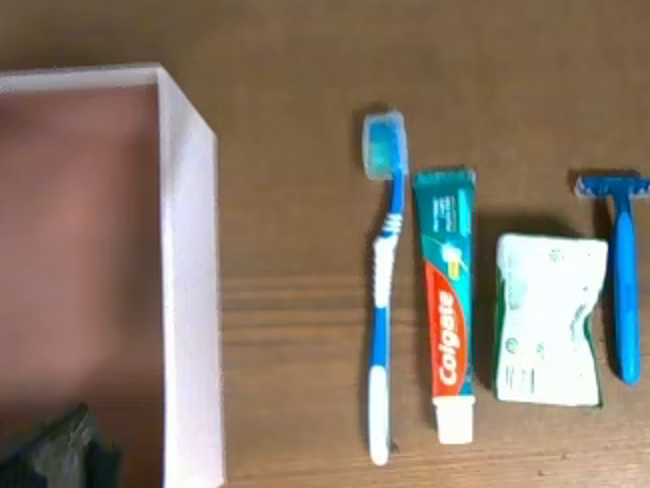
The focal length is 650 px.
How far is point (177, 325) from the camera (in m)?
0.272
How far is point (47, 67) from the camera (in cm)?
38.0
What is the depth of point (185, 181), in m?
0.302
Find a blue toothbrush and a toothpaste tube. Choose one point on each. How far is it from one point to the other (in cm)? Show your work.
Blue toothbrush: at (383, 125), depth ≈ 36.8 cm
Toothpaste tube: at (445, 187), depth ≈ 36.6 cm
Gap across the image ≈ 4.9 cm
Depth gap = 36.8 - 36.6 = 0.2 cm
Straight-line distance = √(gap across the image² + depth gap²) = √(4.9² + 0.2²) = 4.9 cm
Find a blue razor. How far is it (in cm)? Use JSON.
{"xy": [623, 187], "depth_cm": 36.8}
